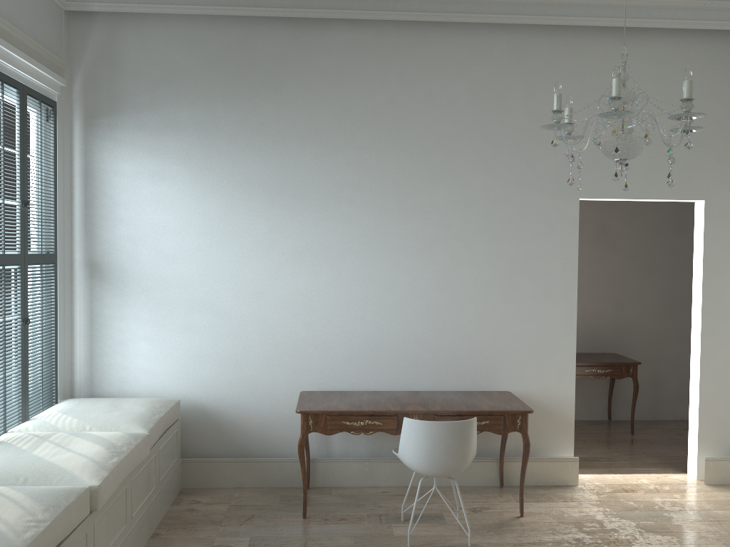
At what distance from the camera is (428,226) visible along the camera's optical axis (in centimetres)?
438

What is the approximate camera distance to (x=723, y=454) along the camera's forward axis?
4.54 metres

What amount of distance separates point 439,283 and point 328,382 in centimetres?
103

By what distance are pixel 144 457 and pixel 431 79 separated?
300cm

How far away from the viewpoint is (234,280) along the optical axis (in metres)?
4.33

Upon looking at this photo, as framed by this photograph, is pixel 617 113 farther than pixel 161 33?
No

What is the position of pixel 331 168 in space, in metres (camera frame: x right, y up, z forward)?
(-0.23, 0.72, 4.34)

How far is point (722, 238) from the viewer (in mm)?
4486

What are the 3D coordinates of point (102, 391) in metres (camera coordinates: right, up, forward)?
(-1.79, -0.80, 4.31)

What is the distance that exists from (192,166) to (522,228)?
2.31m

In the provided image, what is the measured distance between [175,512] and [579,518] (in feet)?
8.12

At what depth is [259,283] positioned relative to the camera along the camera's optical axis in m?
4.34

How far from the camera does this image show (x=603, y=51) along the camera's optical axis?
4.40 meters

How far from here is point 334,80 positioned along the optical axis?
4320mm

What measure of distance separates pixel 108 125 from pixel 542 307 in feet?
10.6

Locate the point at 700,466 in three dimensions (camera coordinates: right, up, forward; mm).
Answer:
(2406, -1383, 4534)

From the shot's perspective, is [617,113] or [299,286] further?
[299,286]

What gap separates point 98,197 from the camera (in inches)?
168

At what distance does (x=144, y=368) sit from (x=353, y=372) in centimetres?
143

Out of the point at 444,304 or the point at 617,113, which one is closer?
the point at 617,113

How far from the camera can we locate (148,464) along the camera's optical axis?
138 inches
